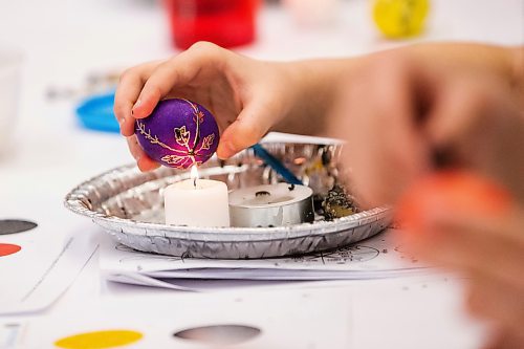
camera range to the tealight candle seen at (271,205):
71.8 cm
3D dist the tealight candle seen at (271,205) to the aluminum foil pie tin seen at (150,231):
6.3 cm
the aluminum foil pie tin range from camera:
69.5 cm
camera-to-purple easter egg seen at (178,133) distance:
71.8 cm
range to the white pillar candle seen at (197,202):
71.3 cm
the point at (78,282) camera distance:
70.0 cm
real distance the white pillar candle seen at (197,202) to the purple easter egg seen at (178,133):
3.5 cm
